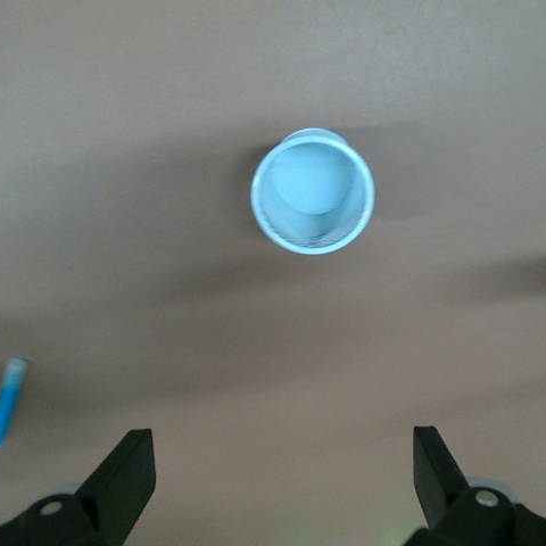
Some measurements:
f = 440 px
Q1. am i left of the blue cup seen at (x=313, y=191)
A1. Yes

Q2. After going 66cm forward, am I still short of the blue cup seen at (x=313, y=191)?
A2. No

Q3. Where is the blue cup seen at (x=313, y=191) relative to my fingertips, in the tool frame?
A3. 1.4cm to the right / 10.8cm up / 26.4cm forward

